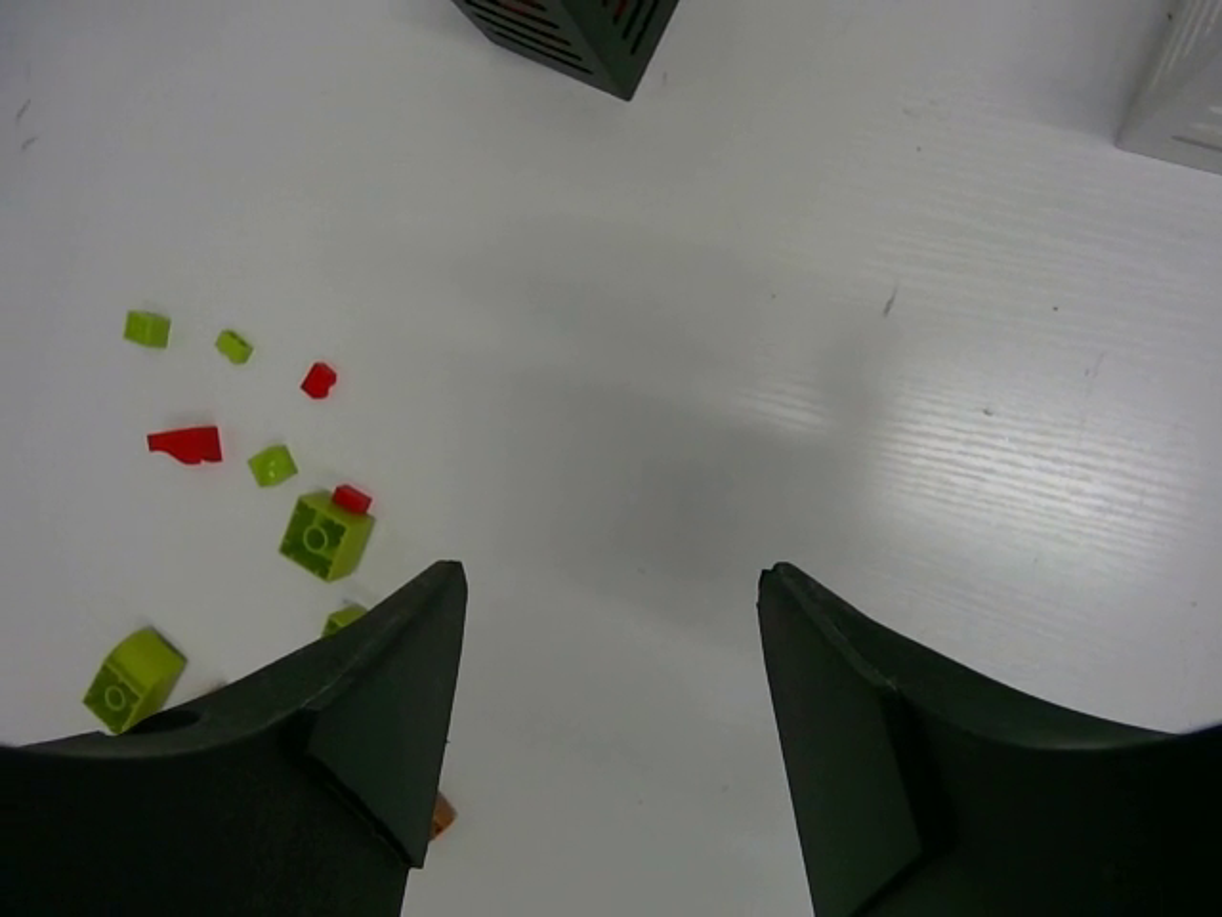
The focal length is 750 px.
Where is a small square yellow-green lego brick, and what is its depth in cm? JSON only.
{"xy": [146, 329], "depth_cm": 38.9}
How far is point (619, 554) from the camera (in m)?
0.340
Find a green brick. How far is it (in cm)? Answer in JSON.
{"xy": [138, 677], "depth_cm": 40.0}
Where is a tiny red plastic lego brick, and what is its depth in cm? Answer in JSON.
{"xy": [193, 444], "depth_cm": 38.4}
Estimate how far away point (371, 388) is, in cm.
36.7
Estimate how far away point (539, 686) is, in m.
0.357
